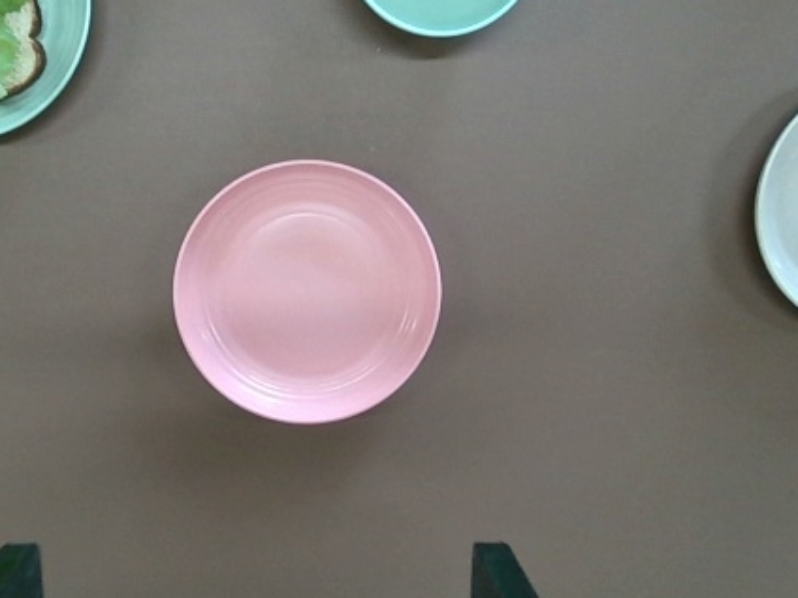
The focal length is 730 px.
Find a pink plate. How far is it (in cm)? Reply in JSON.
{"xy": [307, 290], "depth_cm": 56.3}
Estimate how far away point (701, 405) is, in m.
0.58
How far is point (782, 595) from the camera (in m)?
0.61
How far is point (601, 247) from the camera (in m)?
0.56
